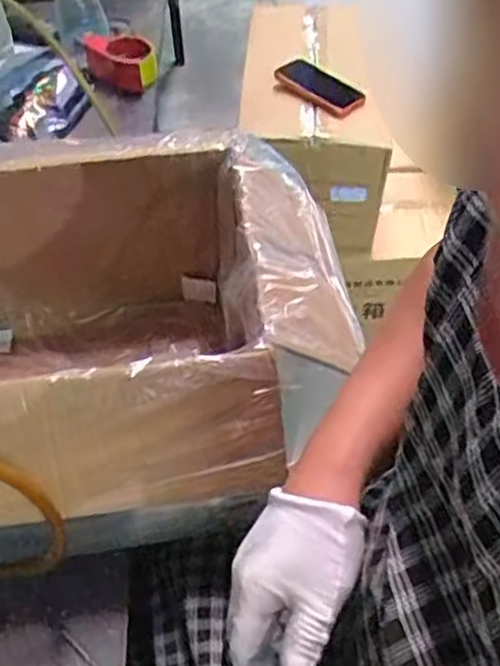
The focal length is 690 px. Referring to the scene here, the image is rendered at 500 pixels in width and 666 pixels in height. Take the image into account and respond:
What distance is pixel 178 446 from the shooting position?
0.550m

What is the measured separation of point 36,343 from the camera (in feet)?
2.732

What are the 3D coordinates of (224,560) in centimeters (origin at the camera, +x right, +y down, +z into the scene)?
(-2.4, 21.4, 63.6)

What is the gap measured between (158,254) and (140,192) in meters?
0.097

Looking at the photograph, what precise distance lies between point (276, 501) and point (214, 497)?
14.9 centimetres

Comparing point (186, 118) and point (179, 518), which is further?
point (186, 118)

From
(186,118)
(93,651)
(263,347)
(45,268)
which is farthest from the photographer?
(186,118)

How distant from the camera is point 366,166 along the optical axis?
3.659 feet

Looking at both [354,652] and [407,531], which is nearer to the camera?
[407,531]

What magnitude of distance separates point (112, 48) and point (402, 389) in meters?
0.902

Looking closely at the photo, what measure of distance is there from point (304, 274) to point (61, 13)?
1.108 metres

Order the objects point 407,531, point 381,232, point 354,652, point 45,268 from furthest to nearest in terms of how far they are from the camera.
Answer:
point 381,232 → point 45,268 → point 354,652 → point 407,531

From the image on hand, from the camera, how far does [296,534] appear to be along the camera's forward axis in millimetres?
404

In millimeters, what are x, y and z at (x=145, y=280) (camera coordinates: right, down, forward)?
(-124, -62, 812)

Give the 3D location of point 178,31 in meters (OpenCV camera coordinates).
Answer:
(-0.217, -0.917, 2.138)

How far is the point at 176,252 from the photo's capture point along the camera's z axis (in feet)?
2.599

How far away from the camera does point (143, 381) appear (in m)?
0.531

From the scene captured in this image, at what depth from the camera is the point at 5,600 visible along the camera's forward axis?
639mm

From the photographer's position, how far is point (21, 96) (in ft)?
3.581

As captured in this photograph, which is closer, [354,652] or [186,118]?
[354,652]

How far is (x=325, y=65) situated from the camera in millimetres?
1184

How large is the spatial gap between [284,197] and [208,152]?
0.286ft
